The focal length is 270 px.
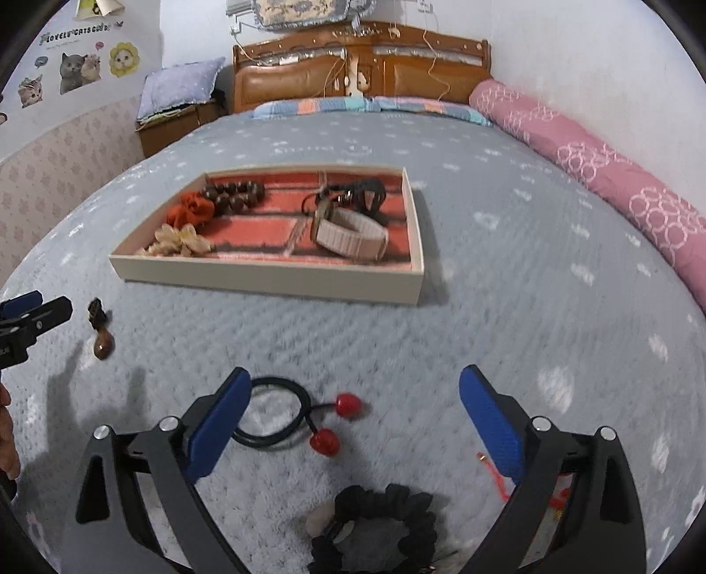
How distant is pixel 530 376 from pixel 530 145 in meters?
1.077

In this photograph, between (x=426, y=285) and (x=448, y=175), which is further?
(x=448, y=175)

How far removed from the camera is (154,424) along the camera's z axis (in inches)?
5.13

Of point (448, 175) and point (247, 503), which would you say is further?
point (448, 175)

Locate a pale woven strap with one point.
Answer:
[348, 232]

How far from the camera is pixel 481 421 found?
0.278 ft

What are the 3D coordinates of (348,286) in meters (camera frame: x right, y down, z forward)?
(-0.004, -0.003, 0.203)

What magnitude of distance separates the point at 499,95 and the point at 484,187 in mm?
1264

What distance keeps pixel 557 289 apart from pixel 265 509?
0.992 feet

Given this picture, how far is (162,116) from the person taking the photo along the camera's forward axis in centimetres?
121.8

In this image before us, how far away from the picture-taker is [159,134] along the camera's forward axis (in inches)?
51.87

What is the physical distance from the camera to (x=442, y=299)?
0.707ft

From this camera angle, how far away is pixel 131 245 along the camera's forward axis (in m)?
0.248

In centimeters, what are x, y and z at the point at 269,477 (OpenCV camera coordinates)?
(-4.6, 10.3, 11.8)

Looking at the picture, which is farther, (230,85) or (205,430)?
(230,85)

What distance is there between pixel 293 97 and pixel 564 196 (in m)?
1.658

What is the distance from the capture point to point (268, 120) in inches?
43.00

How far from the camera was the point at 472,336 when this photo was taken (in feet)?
0.613
